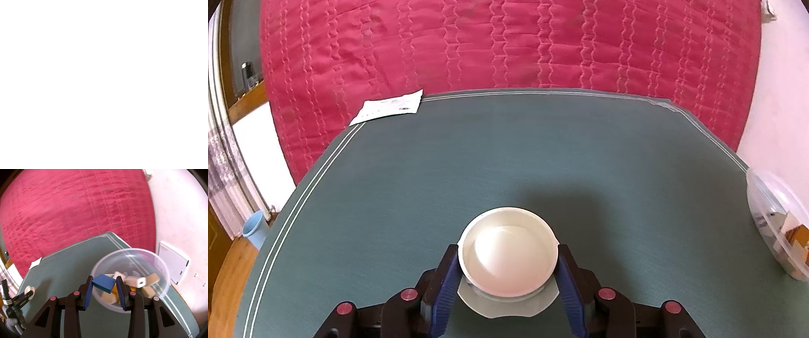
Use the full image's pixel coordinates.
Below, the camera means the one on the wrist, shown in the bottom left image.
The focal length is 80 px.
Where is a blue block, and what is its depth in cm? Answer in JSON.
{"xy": [104, 283], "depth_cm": 11.0}
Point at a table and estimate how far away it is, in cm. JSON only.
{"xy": [67, 262], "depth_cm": 38.6}
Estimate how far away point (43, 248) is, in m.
0.542
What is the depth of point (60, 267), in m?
0.370
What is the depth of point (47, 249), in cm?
55.6
